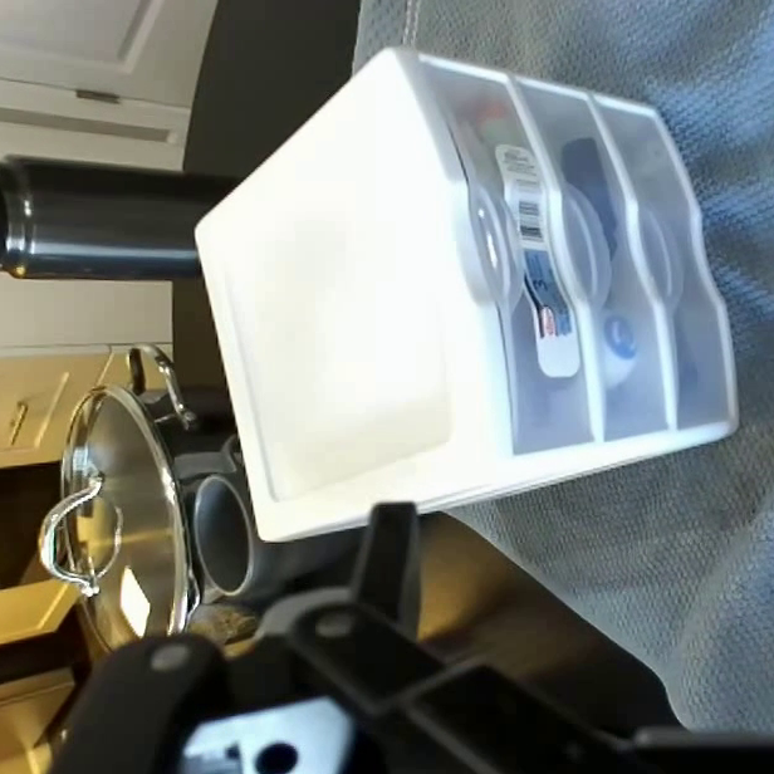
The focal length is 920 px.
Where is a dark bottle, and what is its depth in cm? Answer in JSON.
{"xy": [94, 218], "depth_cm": 62.2}
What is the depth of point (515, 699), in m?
0.09
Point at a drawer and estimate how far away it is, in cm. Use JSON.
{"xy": [517, 253], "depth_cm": 37.2}
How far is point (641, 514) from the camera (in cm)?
49.1
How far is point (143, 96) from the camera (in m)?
2.13
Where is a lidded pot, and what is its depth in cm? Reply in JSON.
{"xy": [126, 515], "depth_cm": 76.4}
